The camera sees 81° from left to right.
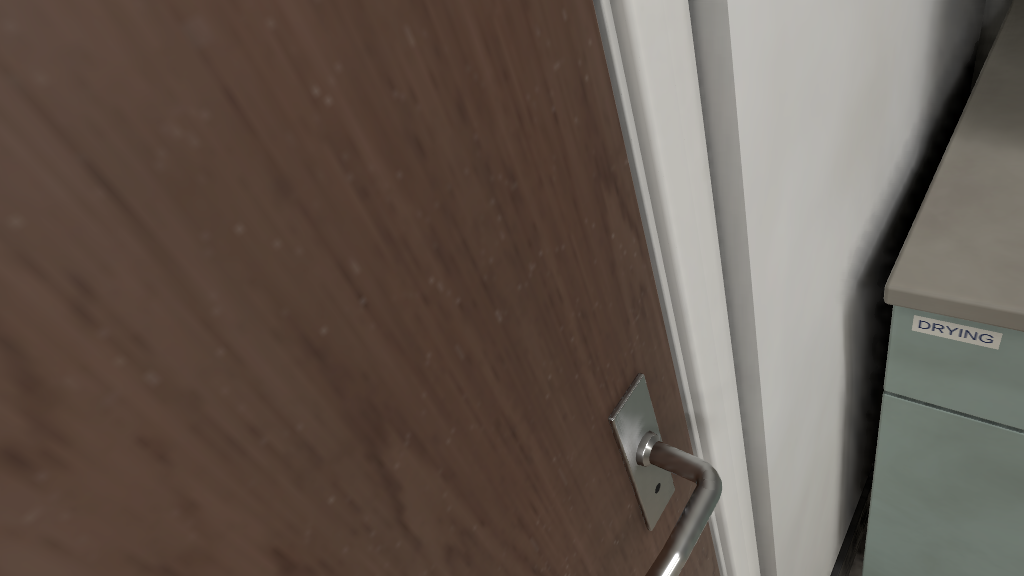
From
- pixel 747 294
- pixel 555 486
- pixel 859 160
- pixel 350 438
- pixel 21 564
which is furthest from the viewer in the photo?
pixel 859 160

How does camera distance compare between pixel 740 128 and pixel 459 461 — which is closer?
pixel 459 461

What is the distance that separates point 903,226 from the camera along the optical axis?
0.875 meters

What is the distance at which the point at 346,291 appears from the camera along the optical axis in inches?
8.45

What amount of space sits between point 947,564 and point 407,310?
103.6cm

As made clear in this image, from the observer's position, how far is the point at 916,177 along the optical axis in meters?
0.867

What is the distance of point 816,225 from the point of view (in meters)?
0.525

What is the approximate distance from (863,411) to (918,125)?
0.452 metres

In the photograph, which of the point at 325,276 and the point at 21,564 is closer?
the point at 21,564

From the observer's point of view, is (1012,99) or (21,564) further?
(1012,99)

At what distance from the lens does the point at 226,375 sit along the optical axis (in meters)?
0.188

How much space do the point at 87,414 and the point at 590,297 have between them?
0.239 m

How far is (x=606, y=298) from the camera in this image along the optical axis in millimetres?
353

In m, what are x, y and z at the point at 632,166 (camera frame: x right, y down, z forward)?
(0.069, -0.069, 0.345)

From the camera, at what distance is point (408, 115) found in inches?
8.60

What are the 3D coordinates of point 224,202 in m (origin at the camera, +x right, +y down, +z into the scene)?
(-0.084, -0.025, 0.176)

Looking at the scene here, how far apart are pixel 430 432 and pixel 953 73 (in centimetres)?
103.5

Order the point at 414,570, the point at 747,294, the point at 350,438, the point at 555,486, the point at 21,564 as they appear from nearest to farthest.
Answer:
the point at 21,564 → the point at 350,438 → the point at 414,570 → the point at 555,486 → the point at 747,294

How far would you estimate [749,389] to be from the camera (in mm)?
516

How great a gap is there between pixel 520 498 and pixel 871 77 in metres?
0.503

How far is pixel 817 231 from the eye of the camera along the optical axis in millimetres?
532

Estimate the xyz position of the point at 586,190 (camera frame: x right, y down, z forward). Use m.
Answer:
(0.039, -0.051, 0.313)

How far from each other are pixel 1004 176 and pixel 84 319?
2.785 ft
